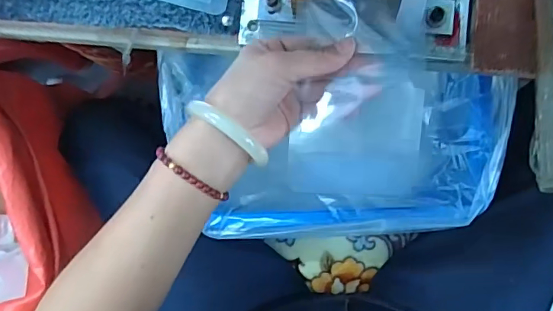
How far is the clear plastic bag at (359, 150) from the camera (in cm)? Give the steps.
Opposite edges: (162, 127), (507, 150)
Physical size ~ 40.7 cm
Size in the image = sqrt((507 - 162)**2 + (150 - 127)**2) = 346 px
Focal length ~ 460 px
Depth = focal length * physical size / size in the image = 460 * 40.7 / 346 = 54.1 cm
